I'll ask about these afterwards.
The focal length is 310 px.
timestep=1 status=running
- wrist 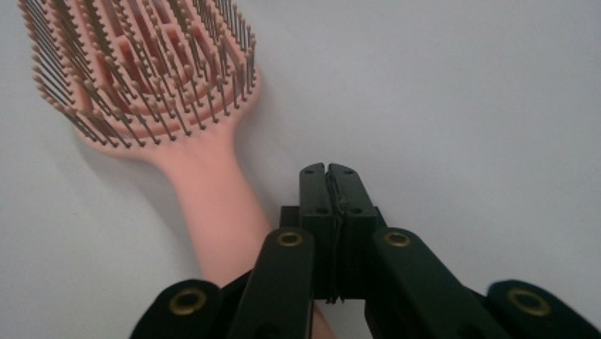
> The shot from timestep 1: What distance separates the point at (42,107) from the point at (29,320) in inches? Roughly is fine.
Approximately 3 inches
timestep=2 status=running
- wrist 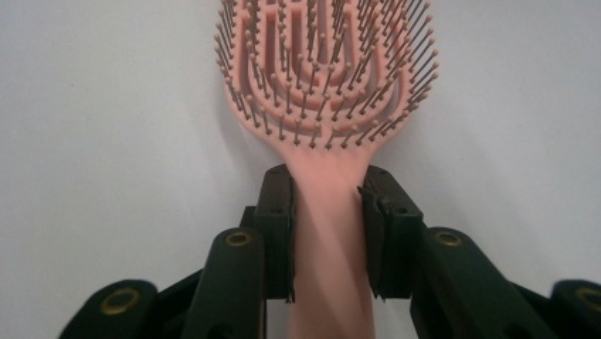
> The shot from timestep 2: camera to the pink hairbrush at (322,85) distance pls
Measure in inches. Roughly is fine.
Approximately 3 inches
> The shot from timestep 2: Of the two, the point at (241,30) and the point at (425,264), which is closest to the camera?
The point at (425,264)
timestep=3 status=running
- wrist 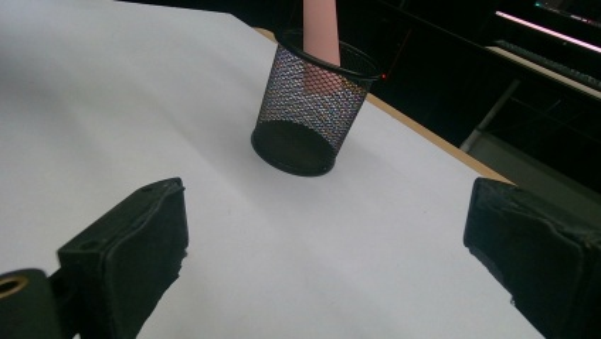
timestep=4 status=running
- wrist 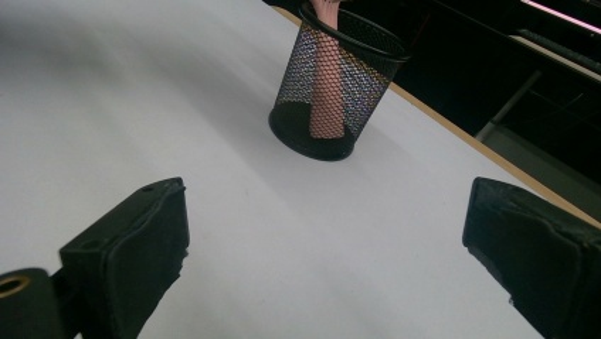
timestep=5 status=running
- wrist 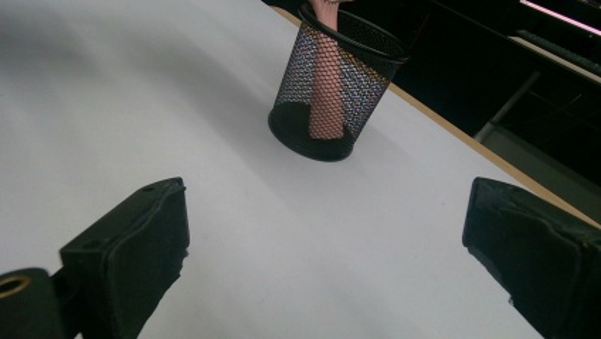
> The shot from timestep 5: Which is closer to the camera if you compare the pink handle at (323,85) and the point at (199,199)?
The point at (199,199)
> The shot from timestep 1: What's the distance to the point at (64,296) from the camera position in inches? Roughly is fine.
Approximately 4 inches
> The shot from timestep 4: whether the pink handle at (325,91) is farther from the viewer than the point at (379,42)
Nope
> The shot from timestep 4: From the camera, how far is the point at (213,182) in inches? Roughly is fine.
Approximately 8 inches
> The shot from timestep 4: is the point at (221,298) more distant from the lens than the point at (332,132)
Nope
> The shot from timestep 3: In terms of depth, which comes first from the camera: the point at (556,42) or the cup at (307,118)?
The cup at (307,118)
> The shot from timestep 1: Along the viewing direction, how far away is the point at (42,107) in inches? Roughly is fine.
Approximately 5 inches
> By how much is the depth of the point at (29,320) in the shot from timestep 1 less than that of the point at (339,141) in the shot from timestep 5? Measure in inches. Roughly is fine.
6 inches
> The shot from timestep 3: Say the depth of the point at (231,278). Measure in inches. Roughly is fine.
Approximately 7 inches
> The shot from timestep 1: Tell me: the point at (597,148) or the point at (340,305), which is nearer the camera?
The point at (340,305)
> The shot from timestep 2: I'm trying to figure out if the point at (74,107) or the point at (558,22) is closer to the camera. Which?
The point at (74,107)
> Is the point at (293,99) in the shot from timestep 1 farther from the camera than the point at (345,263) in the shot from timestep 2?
Yep
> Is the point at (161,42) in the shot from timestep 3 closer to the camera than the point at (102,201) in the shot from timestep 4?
Nope
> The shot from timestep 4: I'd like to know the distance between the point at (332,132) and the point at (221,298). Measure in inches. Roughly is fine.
Approximately 6 inches
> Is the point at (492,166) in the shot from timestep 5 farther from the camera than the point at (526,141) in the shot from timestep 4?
Nope
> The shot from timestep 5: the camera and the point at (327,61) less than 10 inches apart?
Yep
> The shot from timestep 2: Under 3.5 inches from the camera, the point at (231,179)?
Nope
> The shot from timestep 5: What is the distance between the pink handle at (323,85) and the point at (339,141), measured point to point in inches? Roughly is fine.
Approximately 2 inches
